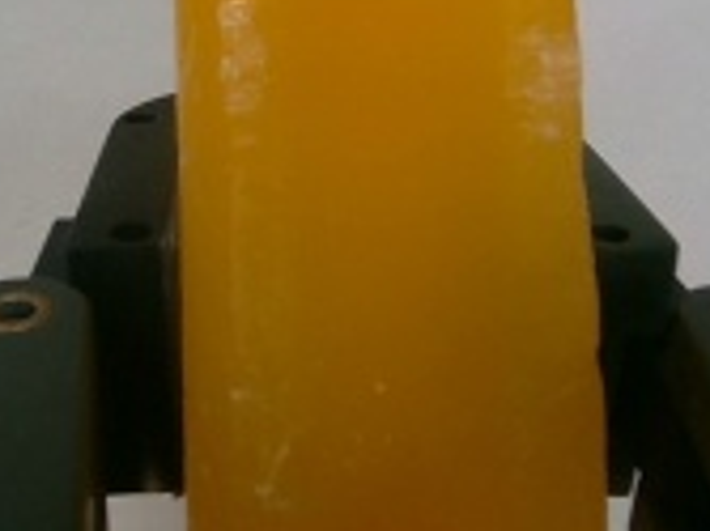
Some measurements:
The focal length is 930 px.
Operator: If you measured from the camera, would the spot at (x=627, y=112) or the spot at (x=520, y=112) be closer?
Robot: For the spot at (x=627, y=112) versus the spot at (x=520, y=112), closer to the camera is the spot at (x=520, y=112).
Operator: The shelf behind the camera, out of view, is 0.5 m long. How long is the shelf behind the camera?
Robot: 0.5 m
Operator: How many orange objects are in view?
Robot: There is one orange object.
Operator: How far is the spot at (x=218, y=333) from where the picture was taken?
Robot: Seen from the camera, the spot at (x=218, y=333) lies at a depth of 7.6 cm.
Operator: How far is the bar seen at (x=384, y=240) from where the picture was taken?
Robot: The depth of the bar seen at (x=384, y=240) is 7.7 cm.
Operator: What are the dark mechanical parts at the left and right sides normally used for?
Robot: Gripping things
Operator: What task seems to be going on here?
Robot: Holding an orange block
